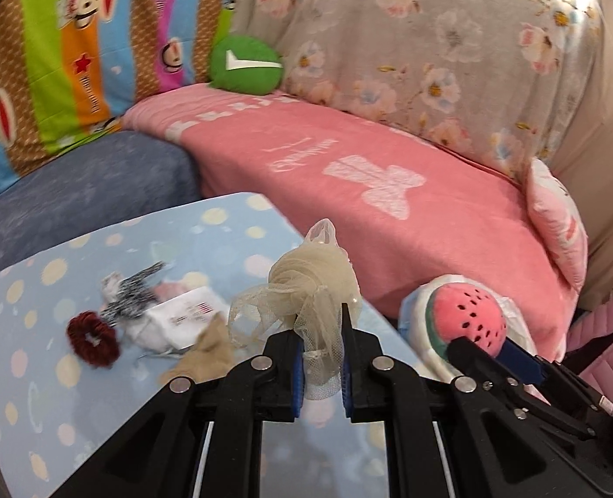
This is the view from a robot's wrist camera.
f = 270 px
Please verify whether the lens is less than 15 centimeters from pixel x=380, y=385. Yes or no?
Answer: yes
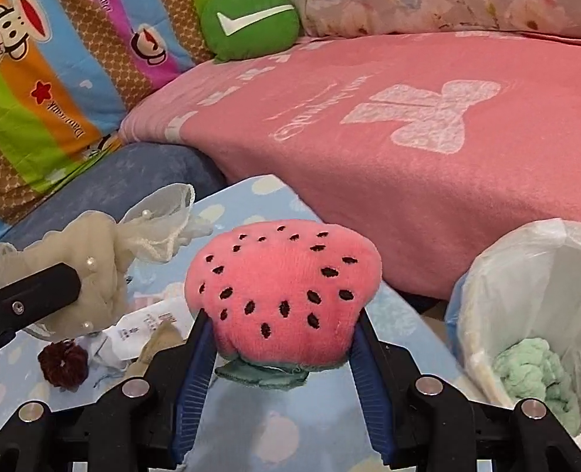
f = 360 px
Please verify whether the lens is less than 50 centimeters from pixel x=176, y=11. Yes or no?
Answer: no
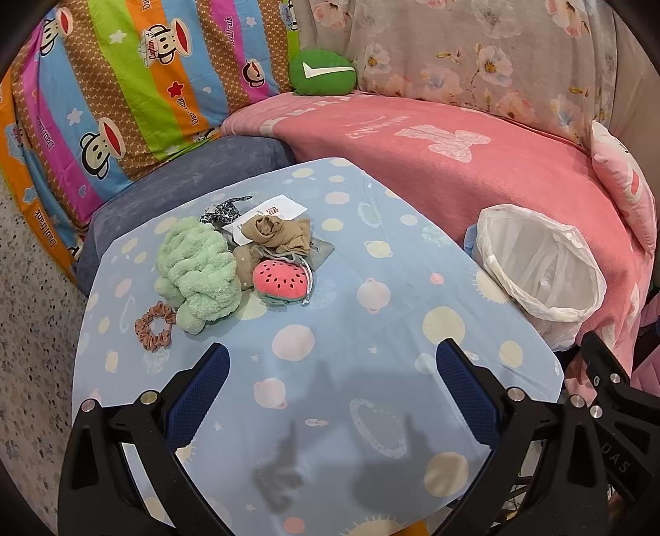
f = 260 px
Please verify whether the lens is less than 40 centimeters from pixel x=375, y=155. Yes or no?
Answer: no
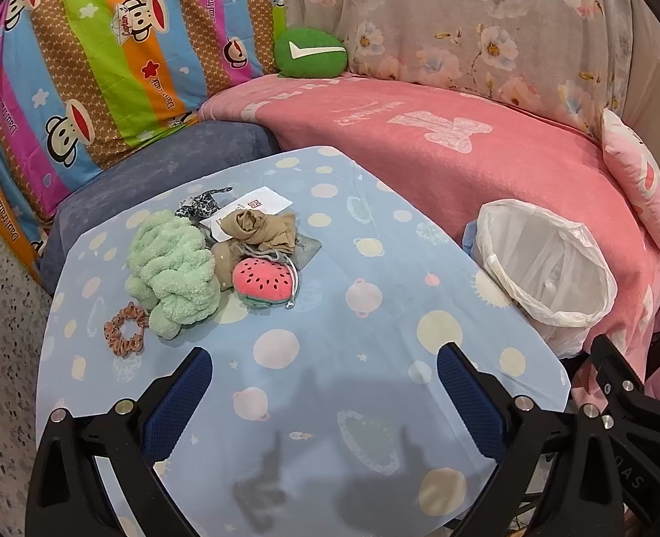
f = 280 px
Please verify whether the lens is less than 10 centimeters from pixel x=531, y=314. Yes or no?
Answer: no
